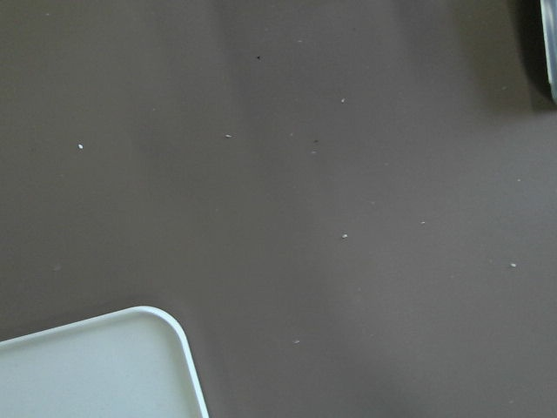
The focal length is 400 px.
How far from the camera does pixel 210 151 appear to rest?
0.299 meters

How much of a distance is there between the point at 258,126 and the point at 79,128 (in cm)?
13.8

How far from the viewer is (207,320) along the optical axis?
306 millimetres

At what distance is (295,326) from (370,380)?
67 mm

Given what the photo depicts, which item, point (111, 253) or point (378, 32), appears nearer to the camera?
point (378, 32)

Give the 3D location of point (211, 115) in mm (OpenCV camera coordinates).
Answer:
(-51, -68, 297)

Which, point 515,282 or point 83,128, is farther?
point 83,128

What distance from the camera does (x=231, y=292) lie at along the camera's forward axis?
303 mm

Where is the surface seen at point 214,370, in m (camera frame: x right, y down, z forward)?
(-0.050, 0.125, 0.308)

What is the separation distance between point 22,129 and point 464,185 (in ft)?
1.097

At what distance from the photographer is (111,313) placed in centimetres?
31.2

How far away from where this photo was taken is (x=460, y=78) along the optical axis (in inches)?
10.98

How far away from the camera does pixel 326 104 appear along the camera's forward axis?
0.948 ft

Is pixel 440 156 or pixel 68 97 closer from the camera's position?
pixel 440 156

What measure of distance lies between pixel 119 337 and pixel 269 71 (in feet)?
0.760

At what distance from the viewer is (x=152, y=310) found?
0.304 meters

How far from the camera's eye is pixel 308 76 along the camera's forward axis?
28.9cm

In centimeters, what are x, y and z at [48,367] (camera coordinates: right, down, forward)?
(-18.4, 12.8, 32.0)

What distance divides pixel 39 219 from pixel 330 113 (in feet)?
0.782

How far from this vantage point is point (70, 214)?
1.024 ft

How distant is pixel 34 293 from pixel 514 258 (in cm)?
36.3
